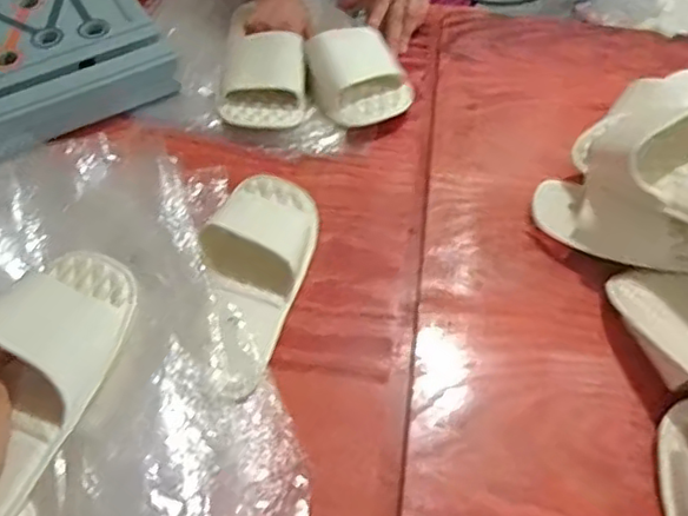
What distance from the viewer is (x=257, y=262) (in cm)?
64.9

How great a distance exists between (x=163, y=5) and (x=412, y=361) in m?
0.562

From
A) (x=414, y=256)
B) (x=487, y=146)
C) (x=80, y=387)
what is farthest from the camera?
(x=487, y=146)

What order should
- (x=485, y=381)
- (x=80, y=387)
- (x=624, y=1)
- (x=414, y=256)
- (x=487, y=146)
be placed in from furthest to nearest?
(x=624, y=1), (x=487, y=146), (x=414, y=256), (x=485, y=381), (x=80, y=387)

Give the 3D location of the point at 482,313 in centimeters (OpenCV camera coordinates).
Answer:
(12.4, 4.9, 66.4)

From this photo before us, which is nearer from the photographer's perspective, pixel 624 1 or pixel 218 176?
pixel 218 176

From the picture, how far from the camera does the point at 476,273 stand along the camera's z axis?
689mm

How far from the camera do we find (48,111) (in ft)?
2.337

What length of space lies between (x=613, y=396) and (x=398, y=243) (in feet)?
0.738

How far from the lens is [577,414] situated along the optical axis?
23.72 inches

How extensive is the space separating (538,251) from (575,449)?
0.196 meters

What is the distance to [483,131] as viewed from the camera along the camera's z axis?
795 millimetres

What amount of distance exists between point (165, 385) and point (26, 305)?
0.138 metres

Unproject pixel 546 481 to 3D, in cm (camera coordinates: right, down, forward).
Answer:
(14.9, 16.6, 56.8)

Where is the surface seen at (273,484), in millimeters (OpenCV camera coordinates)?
(-56, 173, 553)

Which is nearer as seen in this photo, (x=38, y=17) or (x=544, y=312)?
(x=544, y=312)

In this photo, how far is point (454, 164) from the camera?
764mm

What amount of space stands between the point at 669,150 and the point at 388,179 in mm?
258

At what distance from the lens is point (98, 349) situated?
1.852 feet

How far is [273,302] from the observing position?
63.8 centimetres

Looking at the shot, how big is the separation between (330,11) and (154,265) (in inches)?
17.13

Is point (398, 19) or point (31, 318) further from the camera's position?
point (398, 19)

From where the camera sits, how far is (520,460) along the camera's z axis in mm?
578
